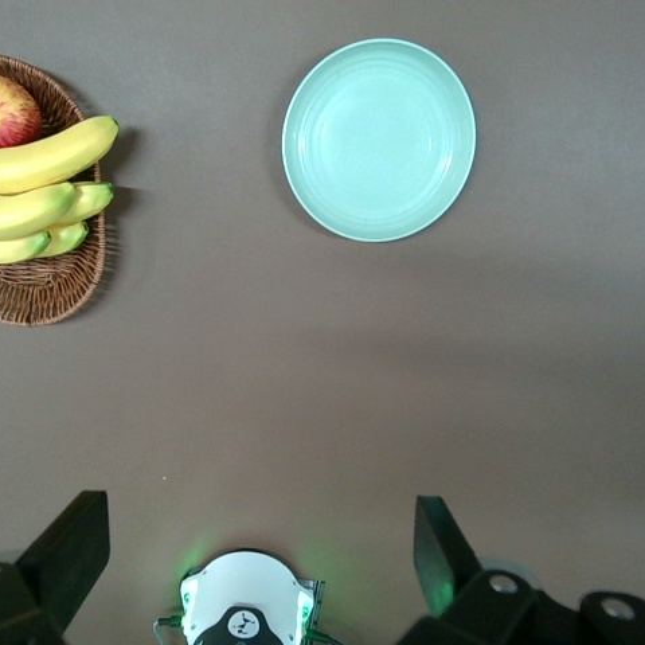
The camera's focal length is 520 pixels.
Which way along the image's horizontal axis does the wicker basket @ (x=23, y=282) need to go to meet the pale mint plate @ (x=379, y=139)? Reply with left or right.

Right

Estimate the width of the pale mint plate @ (x=379, y=139): is it below 18 inches? (yes/no)

Yes

relative to the wicker basket @ (x=23, y=282), is the pale mint plate @ (x=379, y=139) down or up in the photo

Up

